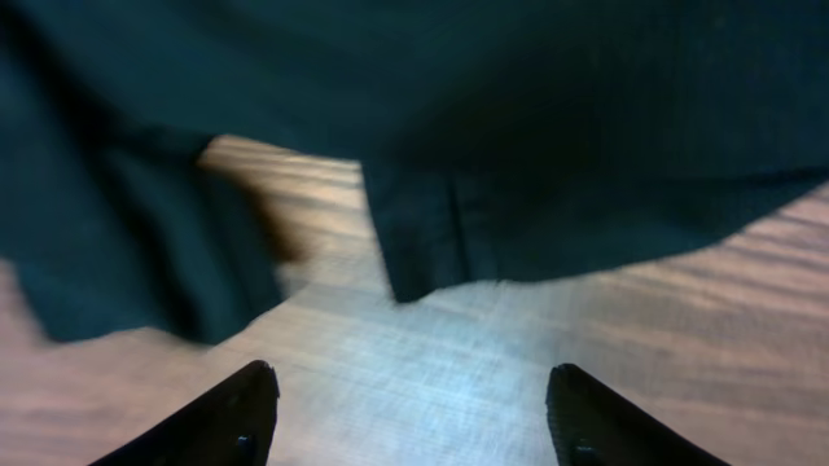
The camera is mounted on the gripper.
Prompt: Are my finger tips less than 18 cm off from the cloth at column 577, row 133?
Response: Yes

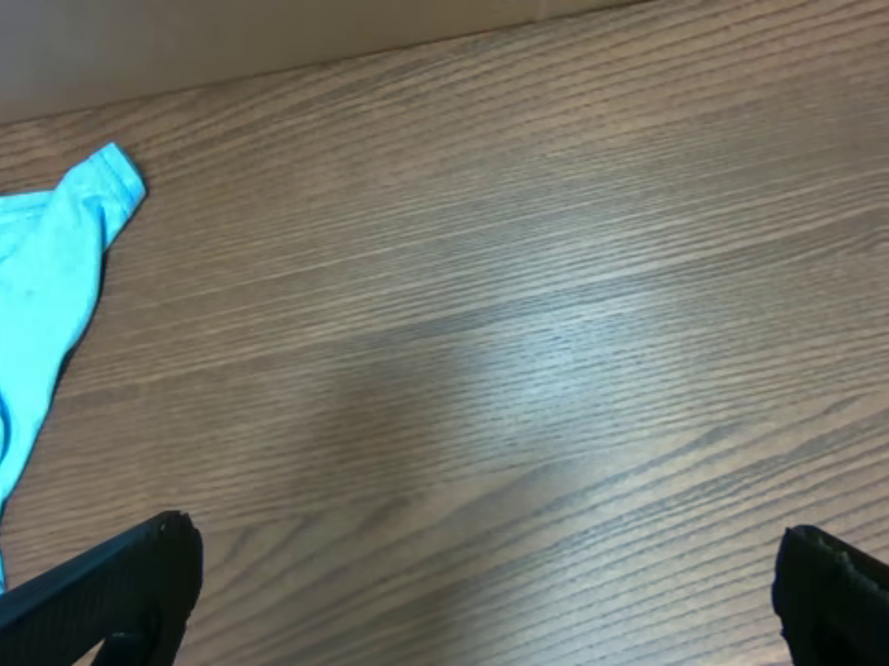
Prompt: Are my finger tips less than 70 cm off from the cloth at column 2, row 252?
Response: Yes

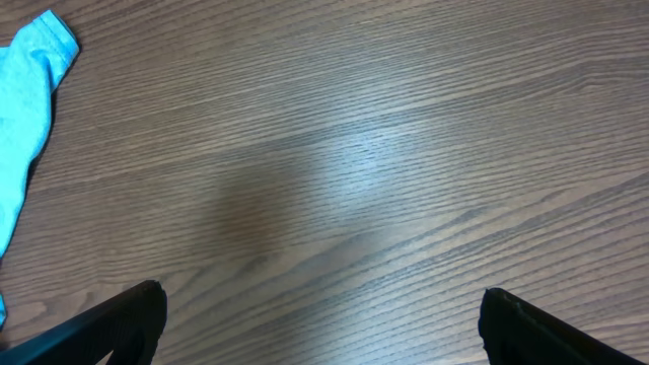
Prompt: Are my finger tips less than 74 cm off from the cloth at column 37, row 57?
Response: Yes

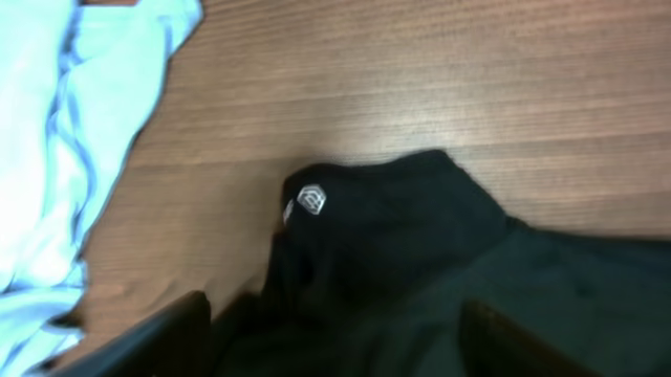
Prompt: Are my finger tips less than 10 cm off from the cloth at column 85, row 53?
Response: No

